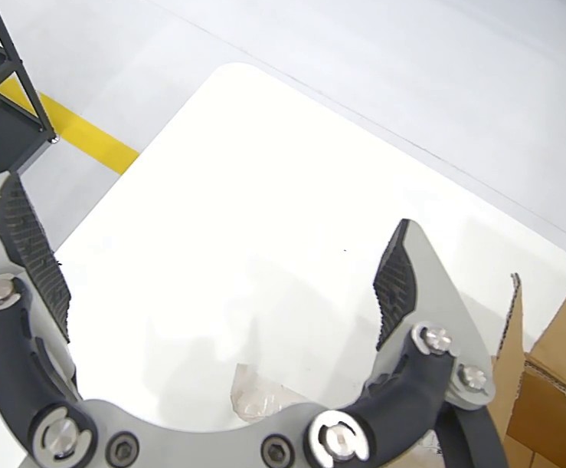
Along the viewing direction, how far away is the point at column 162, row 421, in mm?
approx. 366 mm
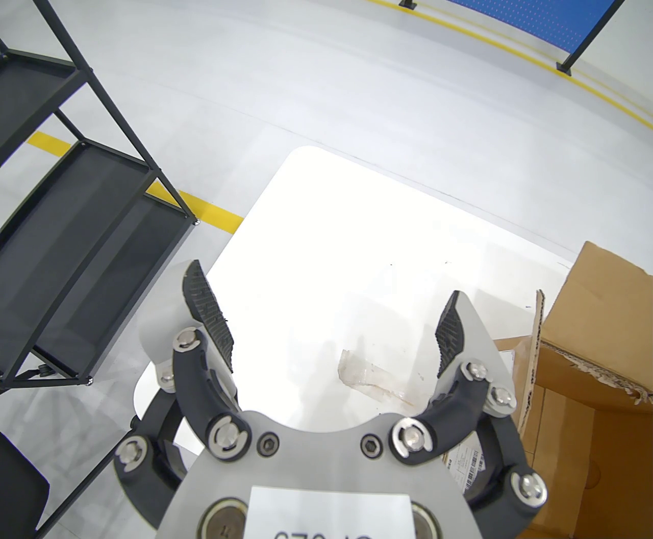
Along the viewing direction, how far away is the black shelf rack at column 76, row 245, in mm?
approx. 727 mm
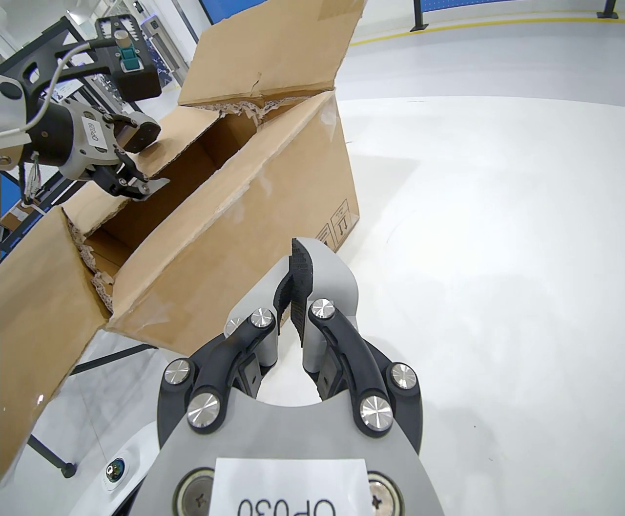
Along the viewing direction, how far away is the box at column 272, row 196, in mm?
approx. 189 mm
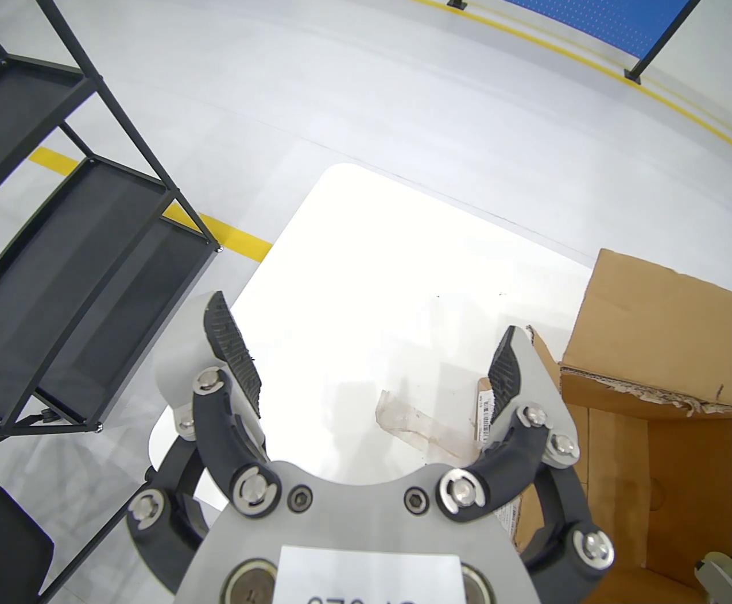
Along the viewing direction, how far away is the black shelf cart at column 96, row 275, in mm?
approx. 683 mm
